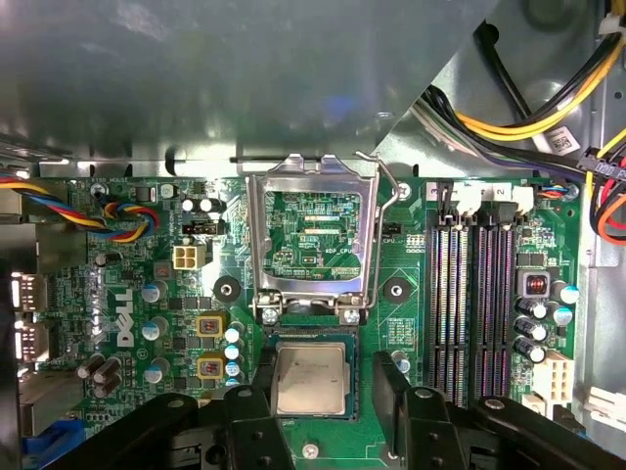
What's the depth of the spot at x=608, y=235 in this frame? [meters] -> 0.155
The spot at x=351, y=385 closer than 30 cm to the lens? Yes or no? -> Yes
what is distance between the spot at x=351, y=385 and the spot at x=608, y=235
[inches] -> 4.8
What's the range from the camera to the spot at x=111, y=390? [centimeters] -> 17.0
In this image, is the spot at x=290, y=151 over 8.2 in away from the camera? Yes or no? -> No
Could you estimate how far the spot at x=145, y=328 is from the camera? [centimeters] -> 16.6
